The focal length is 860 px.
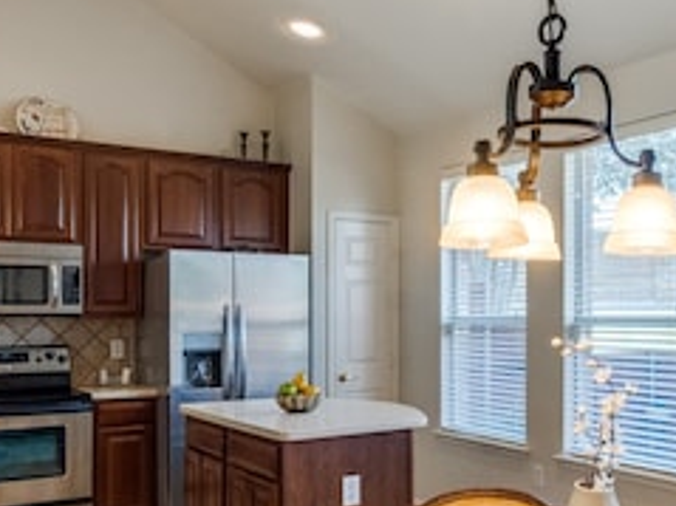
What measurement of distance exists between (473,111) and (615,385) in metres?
1.98

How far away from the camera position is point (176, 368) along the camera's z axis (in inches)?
211

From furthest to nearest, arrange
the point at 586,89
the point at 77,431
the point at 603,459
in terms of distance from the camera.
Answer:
the point at 77,431, the point at 586,89, the point at 603,459

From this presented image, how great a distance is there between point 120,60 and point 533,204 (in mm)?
4810

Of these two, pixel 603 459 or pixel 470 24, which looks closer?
pixel 603 459

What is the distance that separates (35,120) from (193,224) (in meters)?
1.13

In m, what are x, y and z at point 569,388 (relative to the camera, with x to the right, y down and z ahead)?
(1.27, 0.74, 4.52)

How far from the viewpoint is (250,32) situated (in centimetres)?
591

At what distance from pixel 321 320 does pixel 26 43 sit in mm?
2538

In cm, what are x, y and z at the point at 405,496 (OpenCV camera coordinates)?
(31, 107, 373)

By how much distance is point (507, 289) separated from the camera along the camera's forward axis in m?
5.09

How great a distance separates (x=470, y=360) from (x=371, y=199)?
1.41 meters

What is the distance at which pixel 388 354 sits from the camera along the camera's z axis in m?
6.09

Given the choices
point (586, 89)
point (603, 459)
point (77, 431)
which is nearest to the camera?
point (603, 459)

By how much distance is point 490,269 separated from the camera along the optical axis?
5.25m

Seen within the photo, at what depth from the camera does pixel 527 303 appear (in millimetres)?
4851

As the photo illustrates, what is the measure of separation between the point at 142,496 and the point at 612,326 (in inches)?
121

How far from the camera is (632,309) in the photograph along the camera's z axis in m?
4.14

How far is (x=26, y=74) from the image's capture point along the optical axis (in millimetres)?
5955

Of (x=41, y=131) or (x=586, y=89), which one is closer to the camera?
(x=586, y=89)

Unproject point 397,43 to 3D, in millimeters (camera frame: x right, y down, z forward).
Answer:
(374, -1214, 5140)

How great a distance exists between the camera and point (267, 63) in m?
6.22
